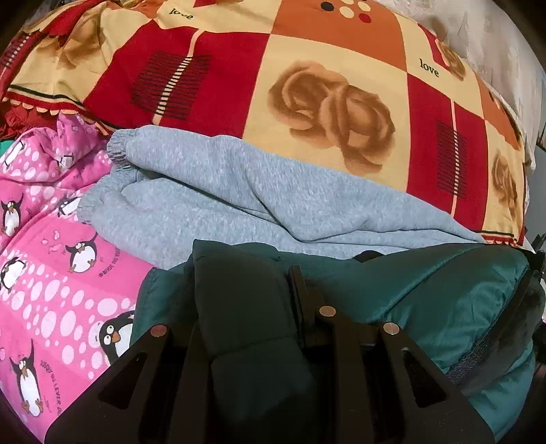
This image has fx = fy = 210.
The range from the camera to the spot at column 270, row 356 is 0.06 m.
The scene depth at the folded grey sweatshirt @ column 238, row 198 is 0.22 m.
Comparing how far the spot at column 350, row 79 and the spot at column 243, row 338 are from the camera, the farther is the spot at column 350, row 79.
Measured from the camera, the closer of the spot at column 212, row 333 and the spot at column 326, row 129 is the spot at column 212, row 333.
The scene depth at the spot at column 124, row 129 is 0.22 m.
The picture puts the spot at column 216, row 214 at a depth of 0.20 m.
